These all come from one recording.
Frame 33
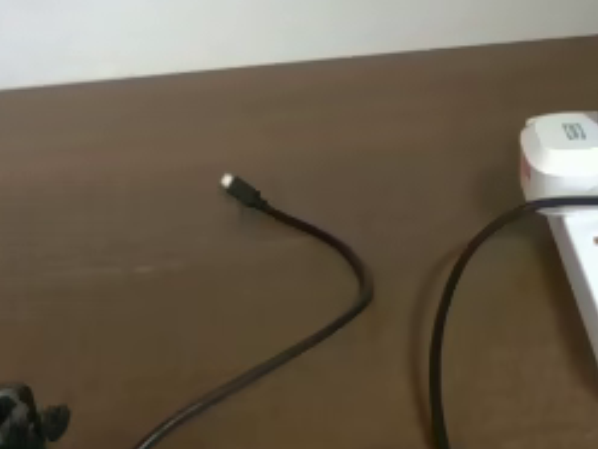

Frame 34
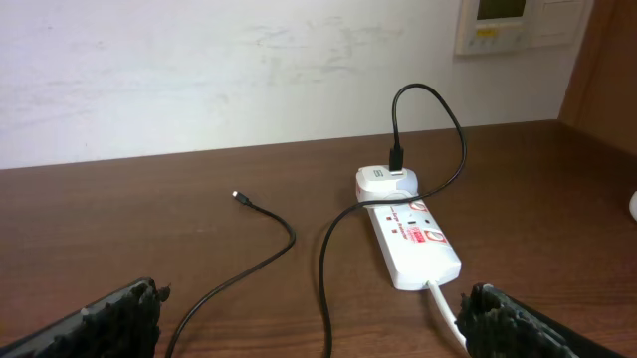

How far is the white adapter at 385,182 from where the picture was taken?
Approximately 0.367 m.
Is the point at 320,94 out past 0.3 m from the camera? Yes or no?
Yes.
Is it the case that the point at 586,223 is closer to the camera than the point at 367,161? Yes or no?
Yes.
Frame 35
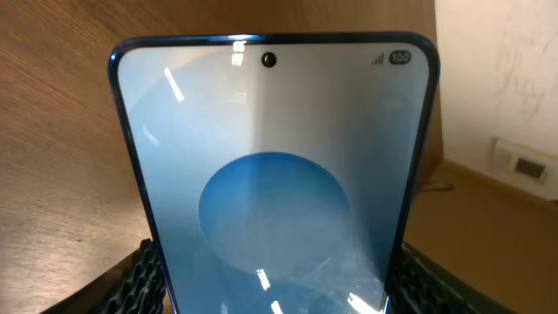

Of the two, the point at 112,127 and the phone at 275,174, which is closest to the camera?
The phone at 275,174 is in front.
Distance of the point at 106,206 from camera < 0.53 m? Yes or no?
Yes.
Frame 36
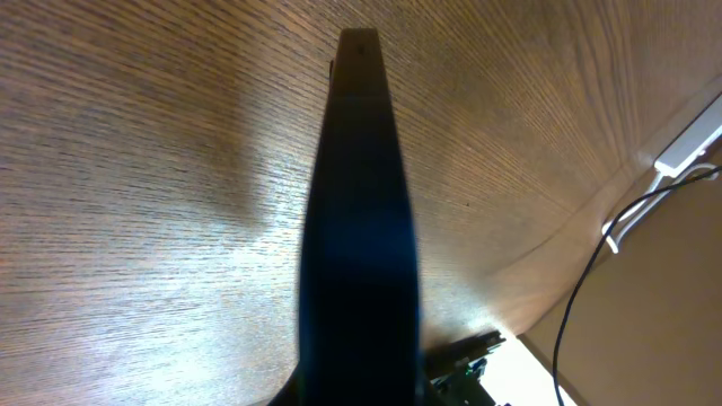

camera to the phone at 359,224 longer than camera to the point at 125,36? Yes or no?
No.
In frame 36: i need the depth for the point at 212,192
Estimated at 0.129 m.
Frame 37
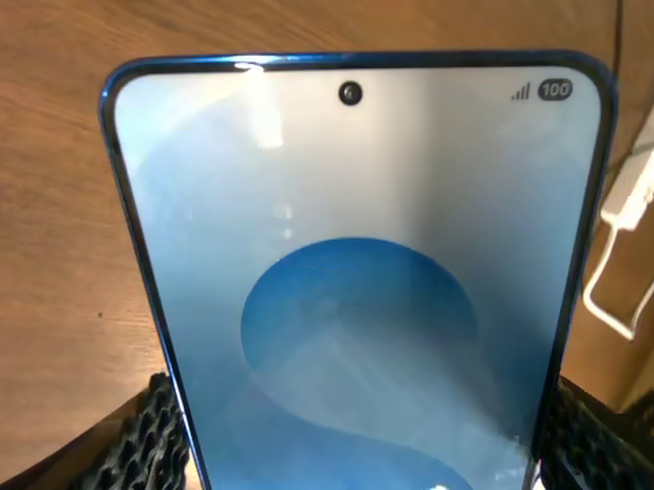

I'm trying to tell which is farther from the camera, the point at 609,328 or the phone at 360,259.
The point at 609,328 sits farther back.
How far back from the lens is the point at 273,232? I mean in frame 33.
Somewhere near 0.432 m.
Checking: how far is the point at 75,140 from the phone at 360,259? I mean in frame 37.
Somewhere around 0.210 m.
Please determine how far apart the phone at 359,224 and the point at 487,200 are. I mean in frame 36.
Estimated: 0.235 m.
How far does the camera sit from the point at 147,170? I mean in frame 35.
It's 0.076 m away.
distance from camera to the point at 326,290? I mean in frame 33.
Estimated at 0.387 m.
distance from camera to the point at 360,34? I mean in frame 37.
It's about 0.281 m away.
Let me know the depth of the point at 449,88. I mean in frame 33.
That's 0.548 m.
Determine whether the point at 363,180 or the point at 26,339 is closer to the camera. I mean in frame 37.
The point at 363,180, it seems.
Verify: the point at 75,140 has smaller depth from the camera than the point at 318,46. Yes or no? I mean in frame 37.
Yes.
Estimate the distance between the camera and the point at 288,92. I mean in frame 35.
The camera is 0.068 m from the point at 288,92.
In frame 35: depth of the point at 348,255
Depth: 0.087 m.
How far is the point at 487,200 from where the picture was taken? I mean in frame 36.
Its depth is about 0.263 m.
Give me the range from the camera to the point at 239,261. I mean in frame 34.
Looks like 0.351 m.
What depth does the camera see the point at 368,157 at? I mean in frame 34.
About 0.549 m.
